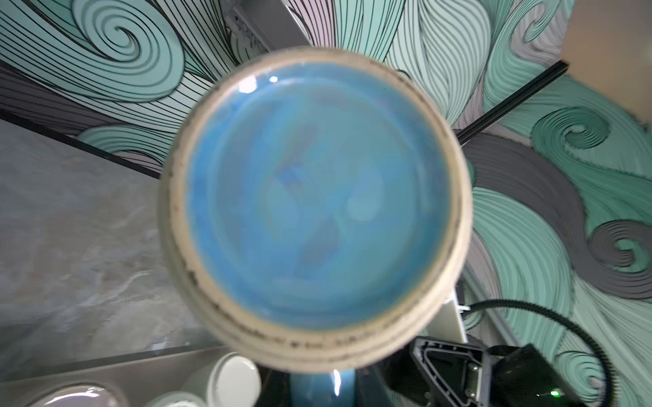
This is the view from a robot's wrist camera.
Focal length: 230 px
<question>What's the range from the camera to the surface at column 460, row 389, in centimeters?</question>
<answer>Around 20.8cm.</answer>
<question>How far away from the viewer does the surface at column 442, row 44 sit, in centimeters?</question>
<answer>52.5cm, roughly.</answer>
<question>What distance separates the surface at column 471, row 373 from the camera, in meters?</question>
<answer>About 0.216m from the camera.</answer>
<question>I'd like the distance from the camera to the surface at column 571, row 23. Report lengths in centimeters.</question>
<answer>Close to 60.4cm.</answer>
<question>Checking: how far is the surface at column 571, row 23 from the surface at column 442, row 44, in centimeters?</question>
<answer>Roughly 40.2cm in a straight line.</answer>
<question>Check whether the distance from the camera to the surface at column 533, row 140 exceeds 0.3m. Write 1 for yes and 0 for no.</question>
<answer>1</answer>
